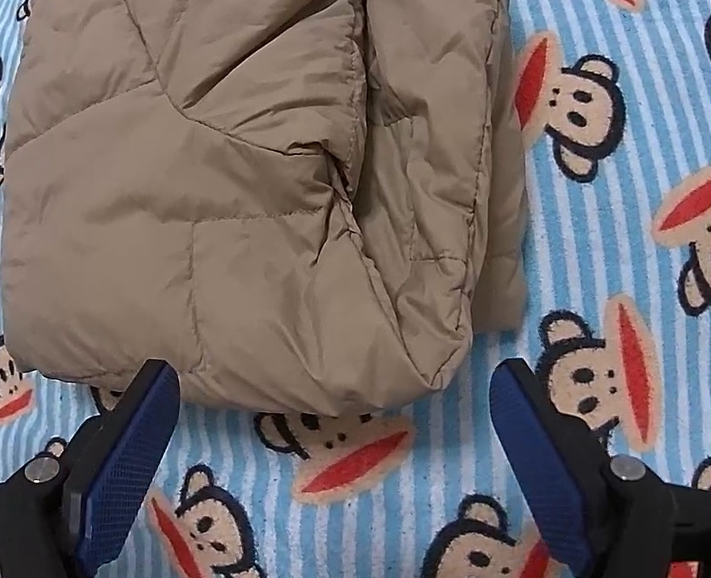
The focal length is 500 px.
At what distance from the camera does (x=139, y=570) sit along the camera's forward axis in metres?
0.266

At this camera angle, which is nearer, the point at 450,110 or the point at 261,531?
the point at 450,110

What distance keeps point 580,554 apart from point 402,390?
8.0 cm

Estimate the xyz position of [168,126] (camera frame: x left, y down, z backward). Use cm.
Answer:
(7.5, -6.5, -18.5)

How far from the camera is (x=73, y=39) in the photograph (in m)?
0.202

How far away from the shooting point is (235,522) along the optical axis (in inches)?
9.99

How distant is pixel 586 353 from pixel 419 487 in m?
0.106

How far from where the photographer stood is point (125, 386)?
186mm

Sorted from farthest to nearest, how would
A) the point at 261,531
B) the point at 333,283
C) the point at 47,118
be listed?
the point at 261,531, the point at 47,118, the point at 333,283

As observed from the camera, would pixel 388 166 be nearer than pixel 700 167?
Yes

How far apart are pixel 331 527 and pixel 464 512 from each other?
0.226 feet

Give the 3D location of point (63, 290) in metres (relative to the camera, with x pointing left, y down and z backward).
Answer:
(0.122, 0.003, -0.184)

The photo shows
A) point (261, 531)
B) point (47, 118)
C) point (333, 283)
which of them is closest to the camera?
point (333, 283)

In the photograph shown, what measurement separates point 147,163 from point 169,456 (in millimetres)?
182

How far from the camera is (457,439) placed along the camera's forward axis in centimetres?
23.7

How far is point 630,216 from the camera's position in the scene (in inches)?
9.14

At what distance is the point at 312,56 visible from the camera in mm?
181

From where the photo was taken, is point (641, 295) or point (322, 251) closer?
point (322, 251)

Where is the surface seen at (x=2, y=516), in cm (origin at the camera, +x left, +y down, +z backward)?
(5.8, 4.0, -6.3)

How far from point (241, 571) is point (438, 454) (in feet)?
0.436

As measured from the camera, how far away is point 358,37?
193mm

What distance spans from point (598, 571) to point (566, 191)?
0.701 ft

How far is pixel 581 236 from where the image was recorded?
238mm
